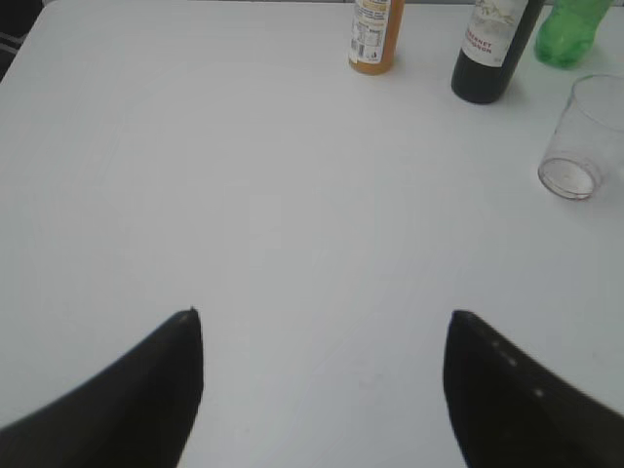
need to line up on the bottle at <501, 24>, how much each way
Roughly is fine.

Go 7 inches to the right and 3 inches up.

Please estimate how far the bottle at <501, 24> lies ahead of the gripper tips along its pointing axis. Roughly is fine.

15 inches more.

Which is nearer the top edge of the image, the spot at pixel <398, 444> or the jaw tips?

The jaw tips are closer to the top edge than the spot at pixel <398, 444>.

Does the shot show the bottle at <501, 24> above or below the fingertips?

The bottle at <501, 24> appears above the fingertips in the shot.

